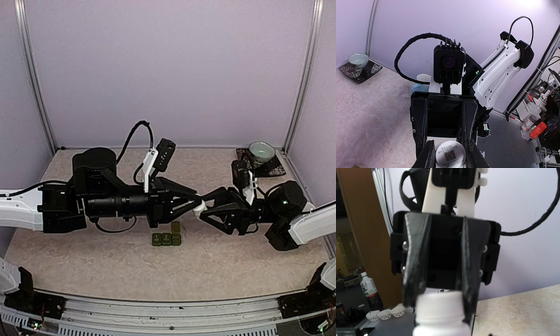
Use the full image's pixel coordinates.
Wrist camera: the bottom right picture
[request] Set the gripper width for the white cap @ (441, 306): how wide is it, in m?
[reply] 0.013 m.
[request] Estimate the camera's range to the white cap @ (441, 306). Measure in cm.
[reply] 8.2 cm.
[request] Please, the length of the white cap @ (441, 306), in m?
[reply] 0.023 m.
